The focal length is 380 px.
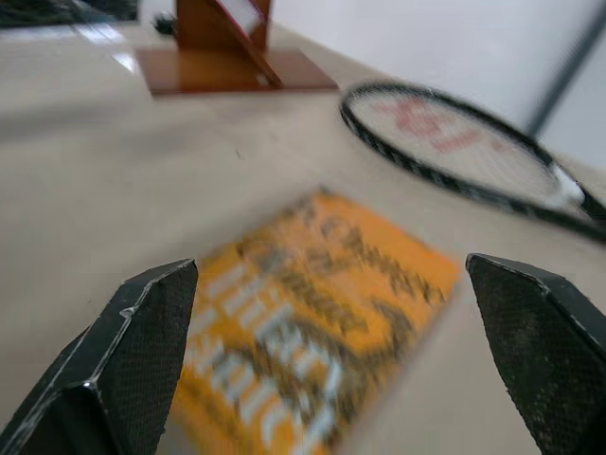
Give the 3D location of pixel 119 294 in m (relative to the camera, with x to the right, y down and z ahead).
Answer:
(-0.036, 0.013, 0.074)

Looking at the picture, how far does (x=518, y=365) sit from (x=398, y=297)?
0.163m

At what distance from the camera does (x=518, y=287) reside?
0.260 feet

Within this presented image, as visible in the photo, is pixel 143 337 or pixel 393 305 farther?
pixel 393 305

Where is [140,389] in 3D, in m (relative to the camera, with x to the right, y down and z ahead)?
(-0.029, 0.030, 0.068)

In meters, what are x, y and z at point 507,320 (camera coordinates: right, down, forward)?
(0.047, 0.021, 0.083)

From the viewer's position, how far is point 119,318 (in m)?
0.067

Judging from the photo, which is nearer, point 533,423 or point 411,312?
point 533,423

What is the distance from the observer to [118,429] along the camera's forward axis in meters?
0.061

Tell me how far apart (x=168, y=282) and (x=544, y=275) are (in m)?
0.081

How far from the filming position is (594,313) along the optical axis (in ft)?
0.215

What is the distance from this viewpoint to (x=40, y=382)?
5.8 centimetres

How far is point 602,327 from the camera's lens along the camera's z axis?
0.063 metres

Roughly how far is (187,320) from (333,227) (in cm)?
20.5

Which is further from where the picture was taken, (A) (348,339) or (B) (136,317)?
(A) (348,339)

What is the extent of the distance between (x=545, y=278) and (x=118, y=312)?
83 mm

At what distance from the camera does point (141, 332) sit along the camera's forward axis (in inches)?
2.72

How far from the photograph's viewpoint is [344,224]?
0.295m

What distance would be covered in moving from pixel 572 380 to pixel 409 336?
0.157 m

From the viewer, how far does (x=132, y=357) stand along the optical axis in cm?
6.6
